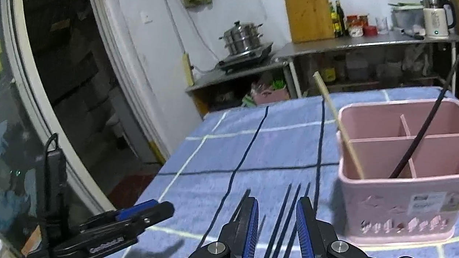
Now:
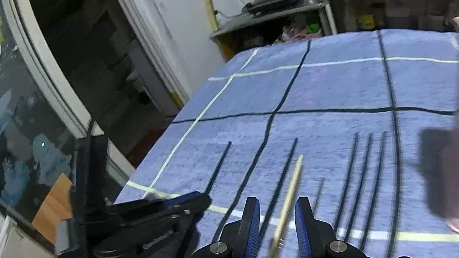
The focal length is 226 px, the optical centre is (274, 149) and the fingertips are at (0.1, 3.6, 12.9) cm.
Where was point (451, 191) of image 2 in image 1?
[347, 218]
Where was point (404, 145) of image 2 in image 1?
[322, 191]
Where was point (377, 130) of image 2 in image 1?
[304, 181]
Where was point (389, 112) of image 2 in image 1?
[315, 167]
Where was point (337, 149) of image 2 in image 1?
[276, 195]
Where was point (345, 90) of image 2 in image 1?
[288, 151]
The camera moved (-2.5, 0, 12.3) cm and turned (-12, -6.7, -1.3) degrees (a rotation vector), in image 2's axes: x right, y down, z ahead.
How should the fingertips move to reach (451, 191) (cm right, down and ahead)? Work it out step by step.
In image 1: (347, 218)
Lens distortion: too large to triangulate
Depth by eye ≈ 14.1 cm
Right of the camera ≈ 14.6 cm
Down from the camera ≈ 3.5 cm
From the fingertips = (right, down, depth) − fingertips = (14.6, 3.5, 14.1) − (0.1, 3.6, 12.9) = (14.5, -0.1, 1.2) cm
Between the fingers? no
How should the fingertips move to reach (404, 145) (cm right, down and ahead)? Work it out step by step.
In image 1: (322, 191)
Lens distortion: too large to triangulate
Depth by eye ≈ 20.8 cm
Right of the camera ≈ 13.6 cm
Down from the camera ≈ -0.4 cm
From the fingertips = (right, down, depth) − fingertips = (13.6, -0.4, 20.8) − (0.1, 3.6, 12.9) = (13.5, -4.0, 7.9) cm
Between the fingers? no
